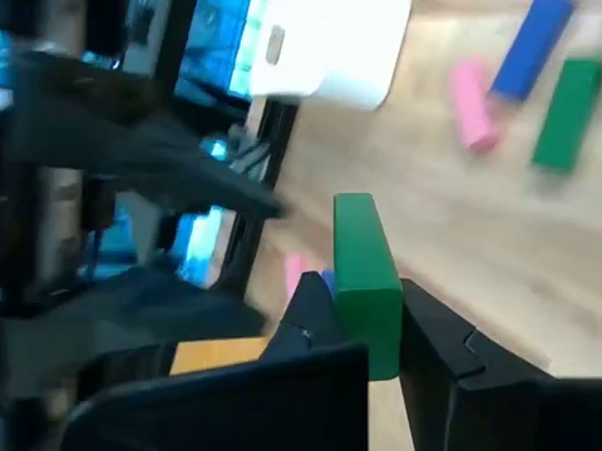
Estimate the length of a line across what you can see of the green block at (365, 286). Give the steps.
Actual span ≈ 1.5 cm
Edges: (332, 286), (400, 286)
Span in pixels = 400 − 332 = 68 px
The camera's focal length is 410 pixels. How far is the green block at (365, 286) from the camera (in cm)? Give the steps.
Depth = focal length × actual span / span in pixels = 410 × 1.5 / 68 = 9.0 cm
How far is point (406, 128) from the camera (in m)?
0.397
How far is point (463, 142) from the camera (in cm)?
34.0
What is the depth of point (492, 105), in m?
0.321
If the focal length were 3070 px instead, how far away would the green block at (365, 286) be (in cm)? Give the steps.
Depth = focal length × actual span / span in pixels = 3070 × 1.5 / 68 = 67.7 cm
